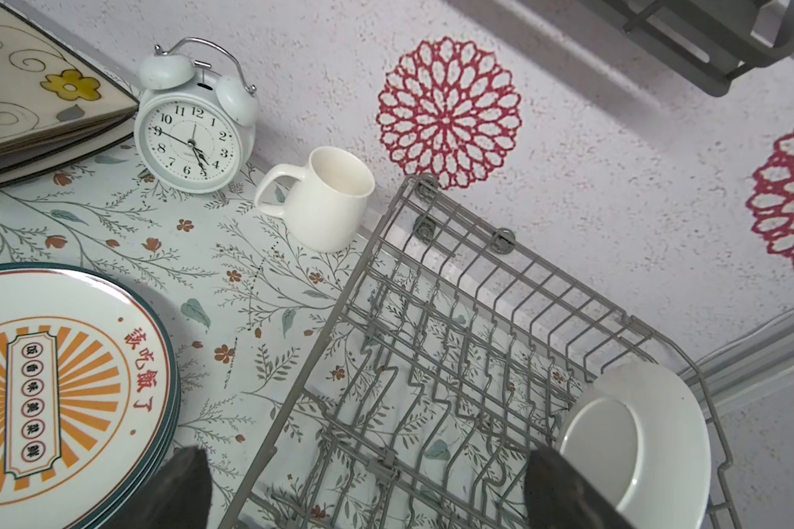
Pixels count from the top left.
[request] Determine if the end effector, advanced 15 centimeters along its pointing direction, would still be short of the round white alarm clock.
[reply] yep
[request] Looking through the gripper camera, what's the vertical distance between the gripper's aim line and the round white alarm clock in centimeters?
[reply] up 1.7
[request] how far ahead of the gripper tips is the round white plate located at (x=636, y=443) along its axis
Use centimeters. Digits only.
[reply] 15.2
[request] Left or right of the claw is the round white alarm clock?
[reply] left
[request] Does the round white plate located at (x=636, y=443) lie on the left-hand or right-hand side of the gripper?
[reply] right
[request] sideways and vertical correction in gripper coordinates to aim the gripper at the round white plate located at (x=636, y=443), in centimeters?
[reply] right 20.1; down 17.9
